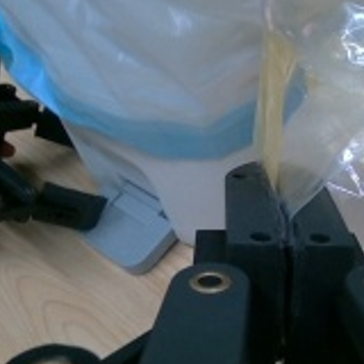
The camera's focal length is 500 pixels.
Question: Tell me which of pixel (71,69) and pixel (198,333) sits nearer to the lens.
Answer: Pixel (198,333)

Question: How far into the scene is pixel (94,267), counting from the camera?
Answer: 31.1 centimeters

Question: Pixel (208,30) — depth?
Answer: 17.8 centimeters

